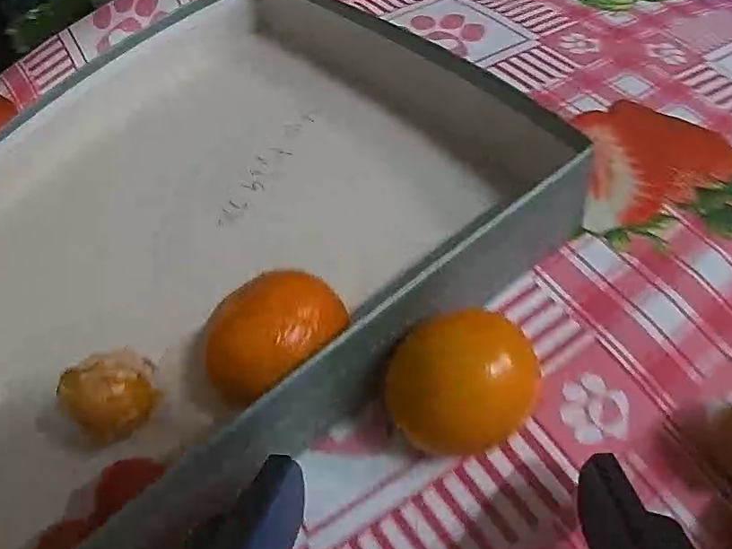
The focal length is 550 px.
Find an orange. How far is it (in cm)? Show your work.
Position in the image: (464, 379)
Opposite edges: (391, 417), (531, 347)
Span in pixels = √((531 - 391)² + (417 - 347)²) = 157 px
True span ≈ 3.5 cm
Depth = focal length · true span / span in pixels = 550 · 3.5 / 157 = 12.3 cm
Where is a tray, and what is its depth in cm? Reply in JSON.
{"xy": [270, 128], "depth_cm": 20.2}
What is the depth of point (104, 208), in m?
0.191
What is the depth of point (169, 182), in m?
0.193
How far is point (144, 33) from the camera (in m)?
0.209
